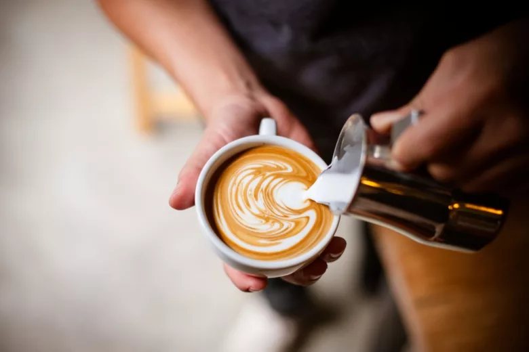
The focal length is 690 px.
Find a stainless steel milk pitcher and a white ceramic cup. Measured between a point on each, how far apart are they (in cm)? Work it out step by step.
Stainless steel milk pitcher: at (409, 194), depth ≈ 41.9 cm
White ceramic cup: at (212, 235), depth ≈ 45.2 cm
Offset across the image ≈ 12.5 cm
Depth offset = 45.2 - 41.9 = 3.3 cm
Total distance = √(offset across the image² + depth offset²) = √(12.5² + 3.3²) = 12.9 cm
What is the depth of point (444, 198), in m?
0.428
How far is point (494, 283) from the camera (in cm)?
58.4
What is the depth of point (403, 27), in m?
0.527
